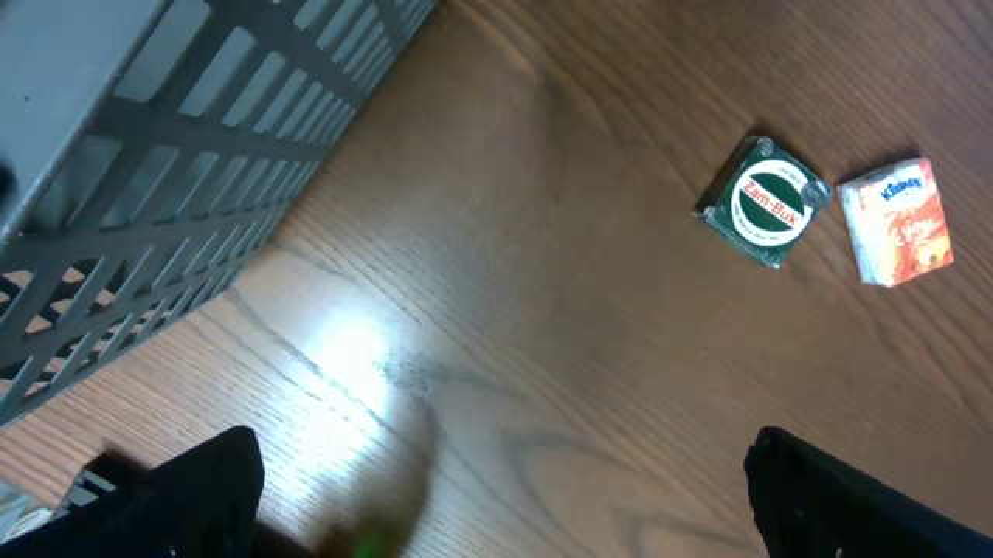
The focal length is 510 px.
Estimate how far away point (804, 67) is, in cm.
33.6
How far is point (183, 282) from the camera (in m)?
0.236
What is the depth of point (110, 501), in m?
0.069
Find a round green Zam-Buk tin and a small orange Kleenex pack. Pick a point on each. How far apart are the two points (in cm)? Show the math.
Round green Zam-Buk tin: pixel (762, 202), depth ≈ 32.5 cm
Small orange Kleenex pack: pixel (897, 222), depth ≈ 32.3 cm
Gap in the image plane ≈ 8.8 cm
Depth gap = 32.5 - 32.3 = 0.2 cm
Straight-line distance = √(gap in the image plane² + depth gap²) = √(8.8² + 0.2²) = 8.8 cm
